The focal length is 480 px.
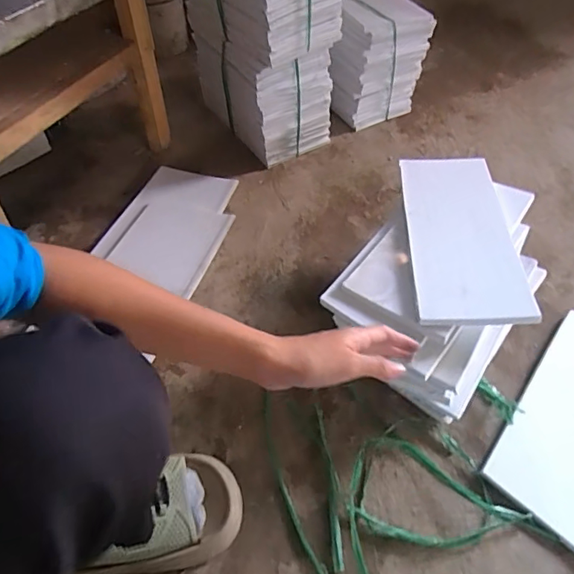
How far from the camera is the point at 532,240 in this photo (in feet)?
2.636

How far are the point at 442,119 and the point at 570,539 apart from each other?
0.787m

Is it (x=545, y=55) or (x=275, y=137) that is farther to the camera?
(x=545, y=55)

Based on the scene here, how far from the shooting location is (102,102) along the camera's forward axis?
105.8 cm

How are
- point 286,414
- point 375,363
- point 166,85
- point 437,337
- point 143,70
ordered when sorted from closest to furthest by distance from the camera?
1. point 375,363
2. point 437,337
3. point 286,414
4. point 143,70
5. point 166,85

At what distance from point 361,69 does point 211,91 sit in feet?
1.038

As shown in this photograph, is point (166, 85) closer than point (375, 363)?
No

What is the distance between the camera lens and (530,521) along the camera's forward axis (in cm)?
57.1

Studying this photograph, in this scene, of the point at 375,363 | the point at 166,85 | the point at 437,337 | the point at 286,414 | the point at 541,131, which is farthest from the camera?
the point at 166,85

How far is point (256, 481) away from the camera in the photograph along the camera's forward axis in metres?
0.603

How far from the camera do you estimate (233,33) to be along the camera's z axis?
0.765 metres

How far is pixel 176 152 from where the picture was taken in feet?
3.152

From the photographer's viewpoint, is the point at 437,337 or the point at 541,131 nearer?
the point at 437,337

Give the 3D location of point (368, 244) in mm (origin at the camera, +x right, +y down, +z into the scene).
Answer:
(109, -62, 641)

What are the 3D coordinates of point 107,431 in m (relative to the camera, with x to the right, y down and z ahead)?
(-0.084, 0.064, 0.240)

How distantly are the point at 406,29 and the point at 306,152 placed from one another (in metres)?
0.309

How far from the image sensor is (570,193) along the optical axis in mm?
878

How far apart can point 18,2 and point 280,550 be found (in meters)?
0.728

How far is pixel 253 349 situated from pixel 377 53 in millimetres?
715

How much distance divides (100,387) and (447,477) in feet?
1.556

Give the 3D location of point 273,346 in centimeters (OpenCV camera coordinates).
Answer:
(-1.1, 4.2, 39.0)

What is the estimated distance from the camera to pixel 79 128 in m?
0.982

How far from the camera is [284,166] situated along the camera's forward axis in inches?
36.80
